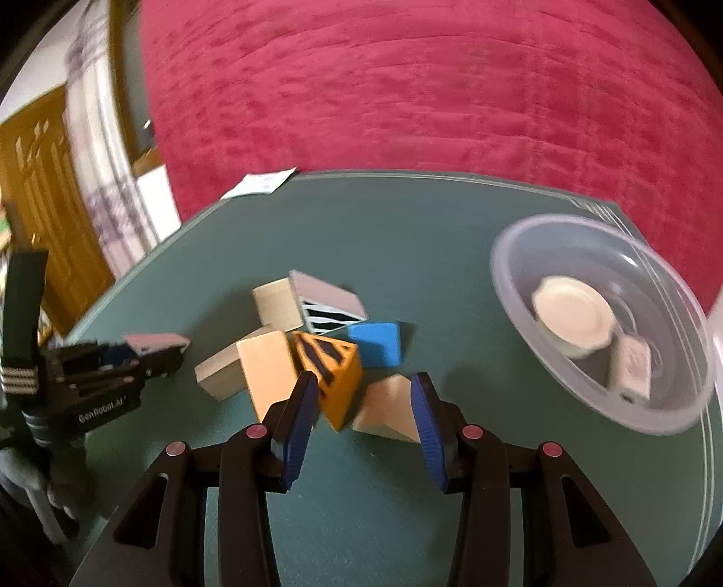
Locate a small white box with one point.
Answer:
(632, 365)

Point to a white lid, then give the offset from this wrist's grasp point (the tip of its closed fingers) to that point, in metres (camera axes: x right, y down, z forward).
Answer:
(574, 316), offset (0.138, -0.029, 0.015)

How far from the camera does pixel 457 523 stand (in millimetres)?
95

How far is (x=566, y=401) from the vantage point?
127mm

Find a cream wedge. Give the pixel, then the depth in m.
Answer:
(389, 406), 0.135 m

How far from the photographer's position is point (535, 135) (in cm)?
33.2

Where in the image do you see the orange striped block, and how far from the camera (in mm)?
(335, 370), 135 mm

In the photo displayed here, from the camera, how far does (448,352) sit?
0.559 feet

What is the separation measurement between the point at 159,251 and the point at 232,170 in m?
0.329

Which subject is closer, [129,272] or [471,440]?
[471,440]

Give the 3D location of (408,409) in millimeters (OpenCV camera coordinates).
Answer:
(24, 53, 135)

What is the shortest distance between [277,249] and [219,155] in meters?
0.507

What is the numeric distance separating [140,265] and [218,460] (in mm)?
454

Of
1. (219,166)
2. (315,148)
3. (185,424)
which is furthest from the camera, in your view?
(219,166)

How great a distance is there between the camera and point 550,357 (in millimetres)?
115

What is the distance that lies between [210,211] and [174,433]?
17.86 inches

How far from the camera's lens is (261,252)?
0.302 metres

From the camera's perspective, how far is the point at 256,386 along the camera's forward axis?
0.469ft

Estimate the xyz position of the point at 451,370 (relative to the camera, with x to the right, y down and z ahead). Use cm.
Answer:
(5.4, 3.9, 16.0)

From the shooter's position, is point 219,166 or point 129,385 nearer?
point 129,385

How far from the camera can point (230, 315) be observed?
0.226 meters

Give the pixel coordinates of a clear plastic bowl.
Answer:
(519,280)
